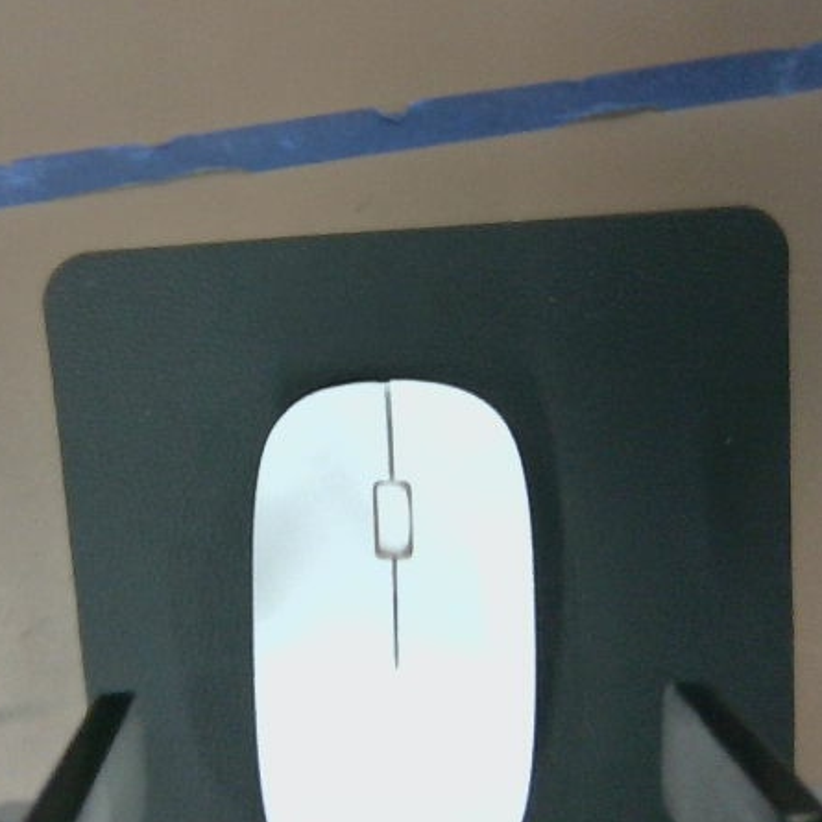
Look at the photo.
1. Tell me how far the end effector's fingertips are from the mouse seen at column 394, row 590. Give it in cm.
2.6
